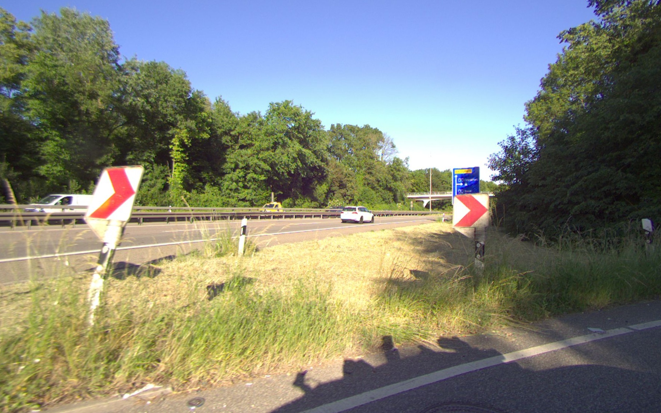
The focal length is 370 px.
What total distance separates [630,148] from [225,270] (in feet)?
55.5

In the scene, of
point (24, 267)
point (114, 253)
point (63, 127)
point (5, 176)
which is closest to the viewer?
point (24, 267)

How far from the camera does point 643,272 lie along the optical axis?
237 inches

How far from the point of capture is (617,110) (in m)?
14.7

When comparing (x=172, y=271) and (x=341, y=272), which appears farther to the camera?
(x=341, y=272)

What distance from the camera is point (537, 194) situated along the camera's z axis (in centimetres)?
1926

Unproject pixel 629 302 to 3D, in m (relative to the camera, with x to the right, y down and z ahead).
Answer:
(4.34, 1.34, 5.38)

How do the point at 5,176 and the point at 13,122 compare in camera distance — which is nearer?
the point at 5,176

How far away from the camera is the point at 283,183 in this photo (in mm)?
73070

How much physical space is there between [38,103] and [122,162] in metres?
18.5

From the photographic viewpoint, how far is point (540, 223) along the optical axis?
65.2 feet

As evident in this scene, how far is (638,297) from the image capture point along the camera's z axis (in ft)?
18.4

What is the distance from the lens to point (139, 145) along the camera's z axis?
4676 cm

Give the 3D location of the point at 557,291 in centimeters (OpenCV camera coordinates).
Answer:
(321, 115, 524)

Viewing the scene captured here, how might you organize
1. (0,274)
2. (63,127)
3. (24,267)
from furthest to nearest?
(63,127) > (24,267) > (0,274)

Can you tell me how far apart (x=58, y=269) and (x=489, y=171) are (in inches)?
1229

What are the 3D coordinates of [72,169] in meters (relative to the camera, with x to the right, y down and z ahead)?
(-27.89, -3.84, 39.26)

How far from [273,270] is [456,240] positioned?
12139 millimetres

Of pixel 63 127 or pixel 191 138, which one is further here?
pixel 191 138

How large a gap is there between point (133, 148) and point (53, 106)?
11789 millimetres

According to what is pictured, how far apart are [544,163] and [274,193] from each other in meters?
52.6

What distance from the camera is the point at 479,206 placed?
565 centimetres

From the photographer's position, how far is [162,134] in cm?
5209
